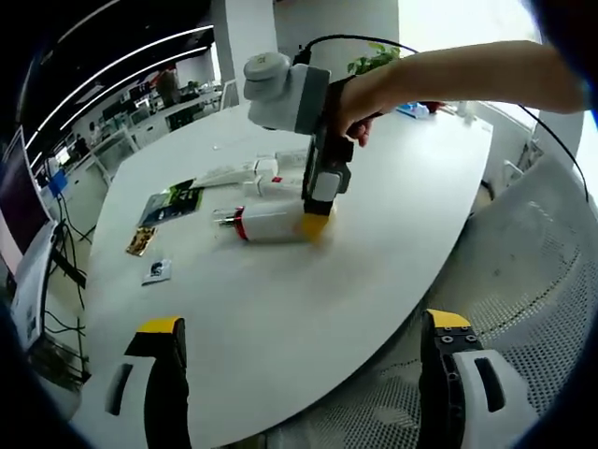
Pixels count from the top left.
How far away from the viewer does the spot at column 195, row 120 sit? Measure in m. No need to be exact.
2.69 meters

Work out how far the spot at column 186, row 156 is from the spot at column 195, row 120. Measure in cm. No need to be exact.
308 centimeters

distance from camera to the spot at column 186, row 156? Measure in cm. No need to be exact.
51 centimeters

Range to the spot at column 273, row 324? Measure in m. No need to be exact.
0.18 meters

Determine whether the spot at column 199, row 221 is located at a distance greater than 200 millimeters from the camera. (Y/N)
Y

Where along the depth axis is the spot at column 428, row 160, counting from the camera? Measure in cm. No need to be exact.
39 centimeters

